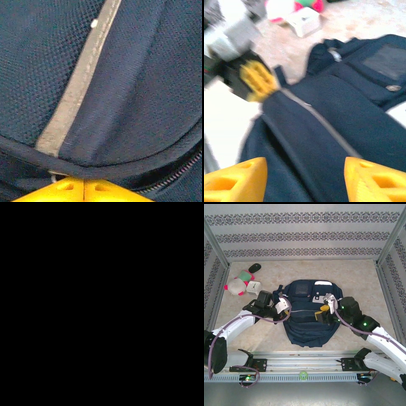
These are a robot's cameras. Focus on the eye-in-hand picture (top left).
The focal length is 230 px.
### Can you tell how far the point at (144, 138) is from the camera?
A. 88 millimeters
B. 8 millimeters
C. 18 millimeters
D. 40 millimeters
A.

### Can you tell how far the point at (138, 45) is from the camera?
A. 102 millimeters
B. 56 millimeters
A.

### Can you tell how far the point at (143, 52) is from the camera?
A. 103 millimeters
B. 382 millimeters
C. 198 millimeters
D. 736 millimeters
A.

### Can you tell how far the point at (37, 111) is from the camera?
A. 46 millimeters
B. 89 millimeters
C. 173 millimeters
B.

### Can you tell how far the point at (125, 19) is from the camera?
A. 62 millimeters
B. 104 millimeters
B.

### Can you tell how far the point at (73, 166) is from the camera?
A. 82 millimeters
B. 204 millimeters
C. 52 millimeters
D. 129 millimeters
A.

